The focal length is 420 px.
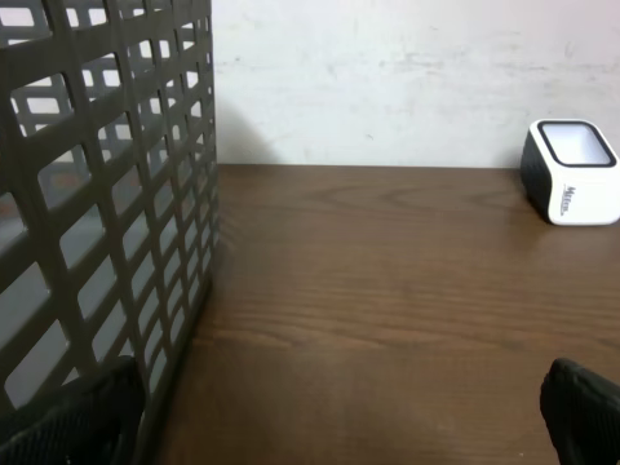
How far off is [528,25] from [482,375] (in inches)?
17.31

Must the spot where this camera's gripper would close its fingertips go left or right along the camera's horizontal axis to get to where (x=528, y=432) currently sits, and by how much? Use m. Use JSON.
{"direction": "right", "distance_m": 0.133}

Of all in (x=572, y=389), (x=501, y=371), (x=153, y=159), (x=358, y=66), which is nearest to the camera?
(x=572, y=389)

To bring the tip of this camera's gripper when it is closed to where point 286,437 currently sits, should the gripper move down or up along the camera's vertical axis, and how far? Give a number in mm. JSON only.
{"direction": "down", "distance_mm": 95}

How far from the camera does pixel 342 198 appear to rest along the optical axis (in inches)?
21.20

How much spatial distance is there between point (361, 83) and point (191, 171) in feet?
1.15

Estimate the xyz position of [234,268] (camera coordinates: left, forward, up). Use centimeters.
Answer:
(7.4, 42.0, -3.5)

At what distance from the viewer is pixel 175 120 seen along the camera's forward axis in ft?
0.78

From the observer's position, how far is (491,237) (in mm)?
446

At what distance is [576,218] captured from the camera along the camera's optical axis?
0.45 metres

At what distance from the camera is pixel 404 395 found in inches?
11.17

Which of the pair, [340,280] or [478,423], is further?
[340,280]

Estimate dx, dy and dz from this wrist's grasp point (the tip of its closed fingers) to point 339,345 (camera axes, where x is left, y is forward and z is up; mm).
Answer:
(-17, 232, -54)

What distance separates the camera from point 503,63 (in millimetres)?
525

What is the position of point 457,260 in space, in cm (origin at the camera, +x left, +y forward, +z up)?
(-15.0, 41.4, -2.8)

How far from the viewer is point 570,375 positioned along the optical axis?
0.264ft

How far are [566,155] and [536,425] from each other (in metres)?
0.32

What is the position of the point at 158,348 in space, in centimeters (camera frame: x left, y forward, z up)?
(8.6, 24.5, -6.6)

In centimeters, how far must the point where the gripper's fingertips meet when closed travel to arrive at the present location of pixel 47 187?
10.9

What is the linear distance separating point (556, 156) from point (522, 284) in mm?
172

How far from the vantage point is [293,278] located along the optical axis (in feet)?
1.32

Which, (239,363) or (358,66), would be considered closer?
(239,363)

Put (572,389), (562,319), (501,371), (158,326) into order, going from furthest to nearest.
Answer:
(562,319)
(501,371)
(158,326)
(572,389)

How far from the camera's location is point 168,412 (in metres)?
0.28

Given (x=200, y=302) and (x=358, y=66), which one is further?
(x=358, y=66)

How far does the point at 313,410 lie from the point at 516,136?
1.586 ft

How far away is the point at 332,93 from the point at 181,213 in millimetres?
367
